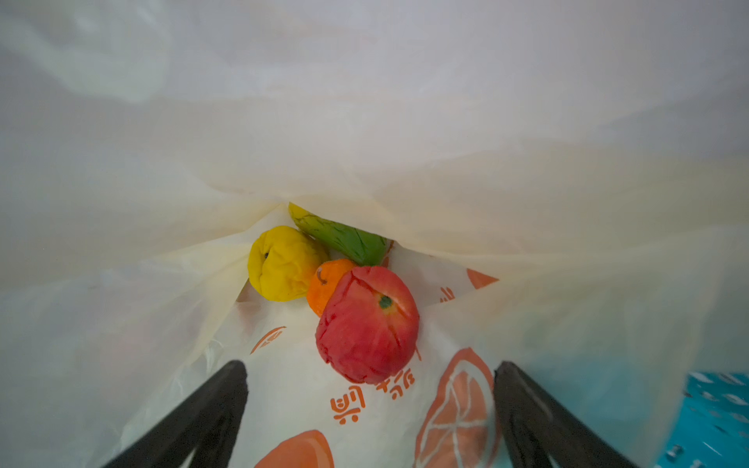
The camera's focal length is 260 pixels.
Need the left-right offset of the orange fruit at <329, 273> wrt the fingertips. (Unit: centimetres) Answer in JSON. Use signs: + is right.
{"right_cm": -3.4}
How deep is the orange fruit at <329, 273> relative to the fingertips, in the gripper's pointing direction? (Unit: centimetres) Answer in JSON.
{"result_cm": 12.1}
